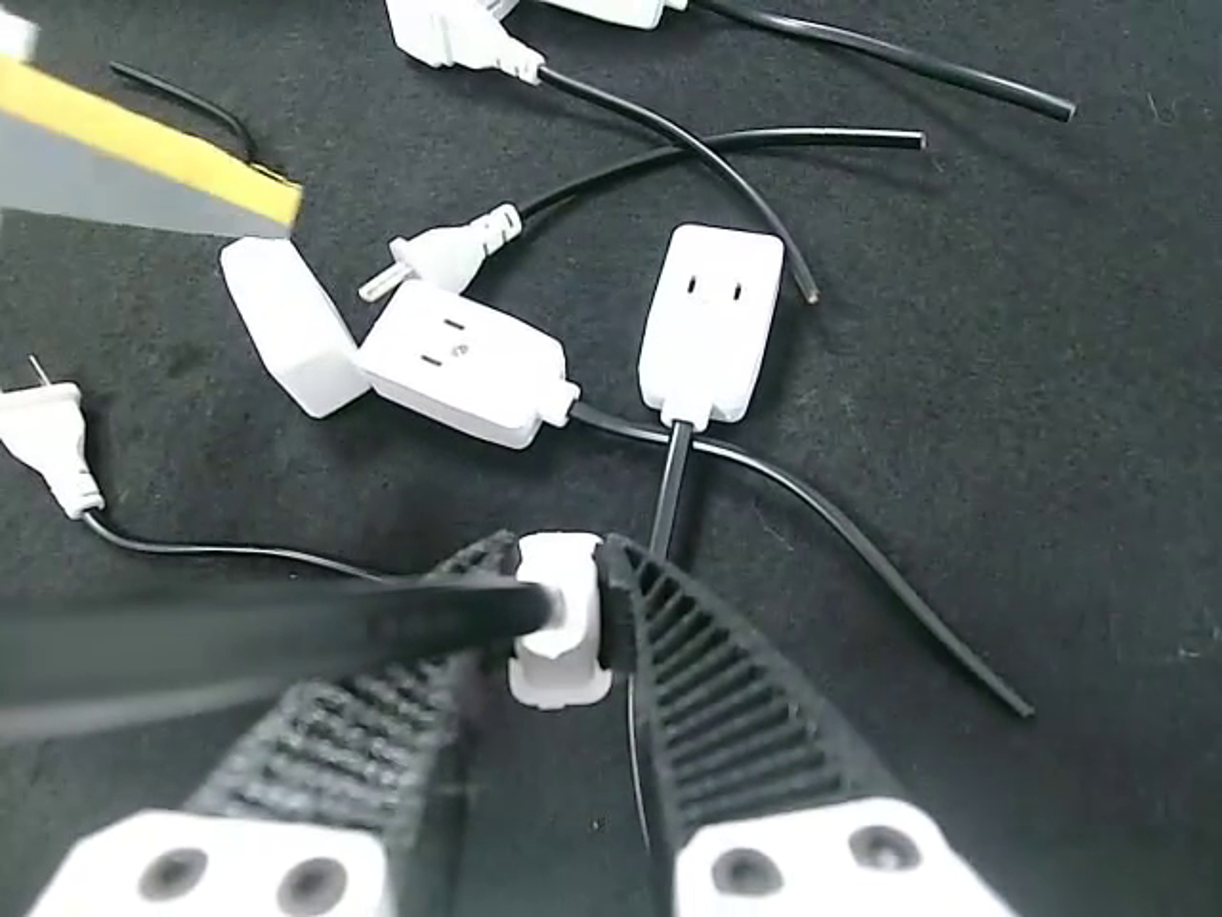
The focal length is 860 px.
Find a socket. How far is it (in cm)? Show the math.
Position in the image: (713, 321)
Edges: (648, 315), (766, 341)
Apparent span = √((766 − 648)² + (341 − 315)²) = 121 px
Real span ≈ 3.1 cm
Depth = focal length × real span / apparent span = 860 × 3.1 / 121 = 22.0 cm
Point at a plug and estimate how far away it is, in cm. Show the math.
Position in the image: (562, 640)
Edges: (548, 534), (562, 708)
Apparent span = √((562 − 548)² + (708 − 534)²) = 175 px
Real span ≈ 2.6 cm
Depth = focal length × real span / apparent span = 860 × 2.6 / 175 = 12.8 cm
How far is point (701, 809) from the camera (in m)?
0.08
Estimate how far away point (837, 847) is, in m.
0.08
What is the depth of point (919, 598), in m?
0.20
